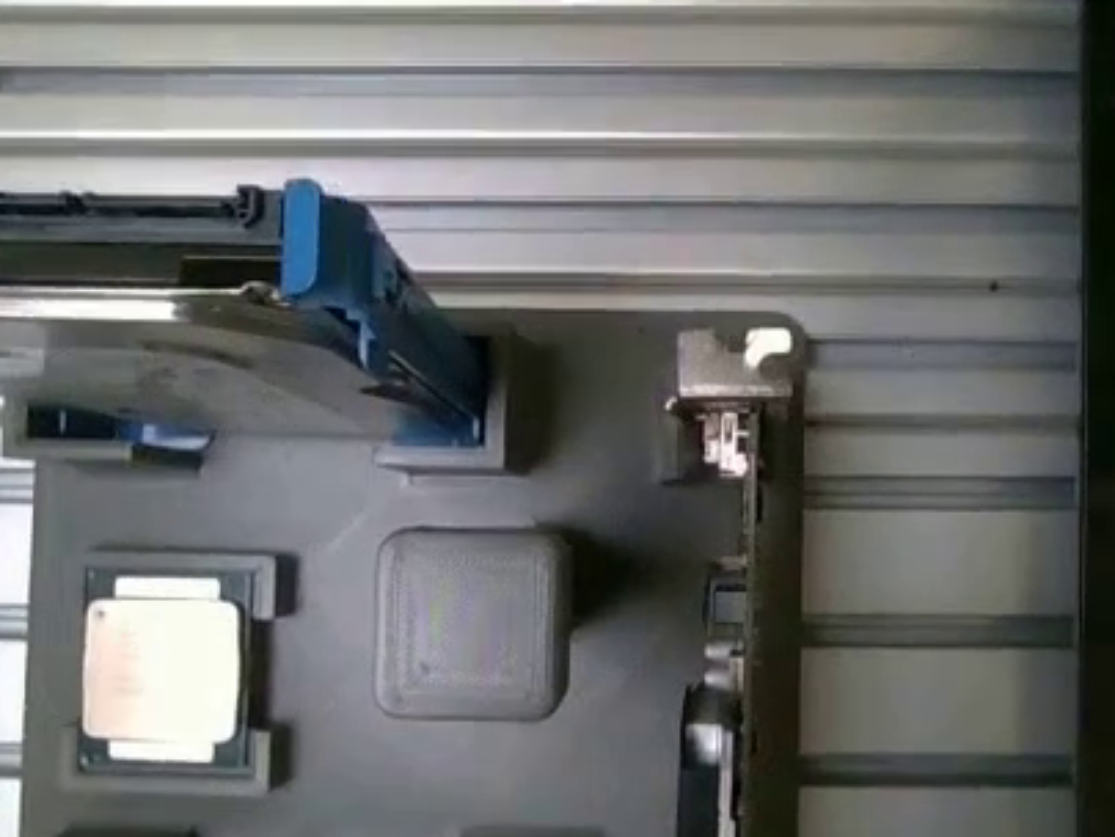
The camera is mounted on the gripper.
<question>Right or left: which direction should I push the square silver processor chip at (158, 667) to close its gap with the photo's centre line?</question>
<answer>Right.</answer>
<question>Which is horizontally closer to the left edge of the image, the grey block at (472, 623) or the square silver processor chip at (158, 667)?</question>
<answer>The square silver processor chip.</answer>
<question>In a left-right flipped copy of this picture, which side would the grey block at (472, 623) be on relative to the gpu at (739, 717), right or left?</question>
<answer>Right.</answer>
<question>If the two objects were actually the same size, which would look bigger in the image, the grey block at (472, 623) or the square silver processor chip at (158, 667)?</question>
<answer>The grey block.</answer>
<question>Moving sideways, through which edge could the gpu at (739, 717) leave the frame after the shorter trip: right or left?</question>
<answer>Right.</answer>
